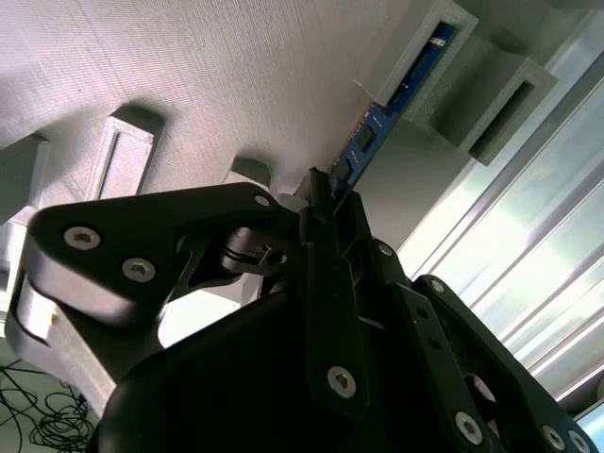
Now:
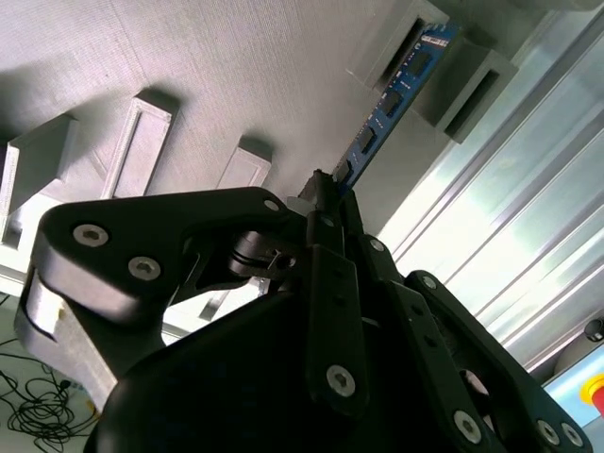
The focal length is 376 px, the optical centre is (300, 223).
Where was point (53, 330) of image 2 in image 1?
on the gripper
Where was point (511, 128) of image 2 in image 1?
[544, 138]
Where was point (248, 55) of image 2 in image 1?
[240, 63]
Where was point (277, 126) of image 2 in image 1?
[277, 144]
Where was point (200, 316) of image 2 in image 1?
hidden
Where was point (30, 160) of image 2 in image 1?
out of view
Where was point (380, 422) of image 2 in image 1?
on the gripper
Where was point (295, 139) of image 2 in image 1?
[298, 157]
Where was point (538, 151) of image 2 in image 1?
[576, 162]
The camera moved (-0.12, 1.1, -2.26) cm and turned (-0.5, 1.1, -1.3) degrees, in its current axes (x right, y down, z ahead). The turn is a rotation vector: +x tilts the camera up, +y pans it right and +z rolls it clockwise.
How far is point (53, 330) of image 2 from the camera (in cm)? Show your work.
Match in image 1: it moves with the camera, so can't triangulate
Estimated depth ≈ 7.6 cm
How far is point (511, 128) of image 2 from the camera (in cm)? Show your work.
Match in image 1: (544, 138)
Lens distortion: small
Without the rotation = (544, 138) rotated by (0.5, -1.1, 1.3) degrees = (536, 141)
Parallax in x = 536 − 511 = 25 px
Pixels from centre = 536 − 300 = 236 px
Depth = (focal length × move right − pixels from centre × move ahead) / parallax = (376 × (-0.12) − 236 × (-2.26)) / 25 = (-45.12 − (-533.36)) / 25 = 488.24 / 25 = 19.5 cm
